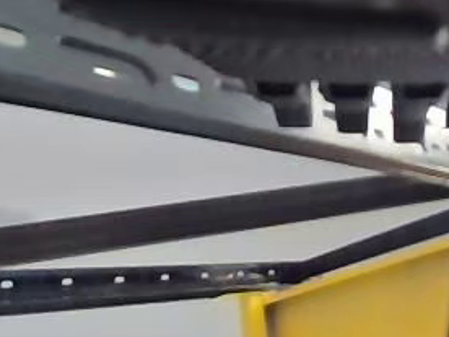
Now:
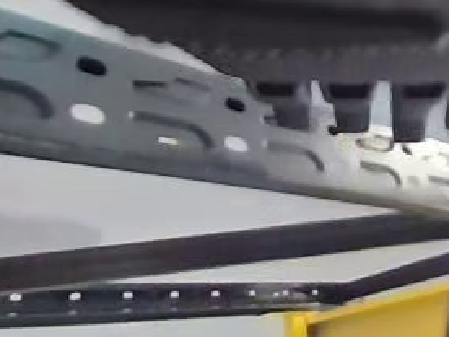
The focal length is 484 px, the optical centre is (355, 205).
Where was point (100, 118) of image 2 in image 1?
[20, 40]
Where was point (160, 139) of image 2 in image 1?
[94, 69]
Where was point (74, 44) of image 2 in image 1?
out of view
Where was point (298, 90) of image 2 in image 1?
on the gripper
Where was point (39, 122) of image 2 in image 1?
out of view
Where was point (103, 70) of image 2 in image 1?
out of view
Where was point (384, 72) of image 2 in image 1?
on the gripper
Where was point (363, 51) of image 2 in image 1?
on the gripper
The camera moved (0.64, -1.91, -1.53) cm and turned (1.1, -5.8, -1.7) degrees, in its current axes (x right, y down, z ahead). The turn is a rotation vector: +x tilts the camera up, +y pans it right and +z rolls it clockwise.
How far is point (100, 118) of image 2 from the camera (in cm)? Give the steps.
Same point in image 1: (20, 40)
Lens distortion: small
Corrected for the turn = (20, 40) rotated by (-1.1, 5.8, 1.7) degrees = (94, 51)
Disparity in y = 51 - 118 = -67 px
Pixels from centre = 51 - 205 = -154 px
Depth = (focal length · move down - pixels from centre · move ahead) / disparity = (484 · (-1.91) - (-154) · (-1.53)) / (-67) = (-924.44 - 235.62) / (-67) = -1160.06 / (-67) = 17.3 cm
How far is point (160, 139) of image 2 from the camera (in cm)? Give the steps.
Same point in image 1: (94, 69)
Lens distortion: small
Corrected for the turn = (94, 69) rotated by (-1.1, 5.8, 1.7) degrees = (159, 78)
Disparity in y = 78 - 139 = -61 px
Pixels from centre = 78 - 205 = -127 px
Depth = (focal length · move down - pixels from centre · move ahead) / disparity = (484 · (-1.91) - (-127) · (-1.53)) / (-61) = (-924.44 - 194.31) / (-61) = -1118.75 / (-61) = 18.3 cm
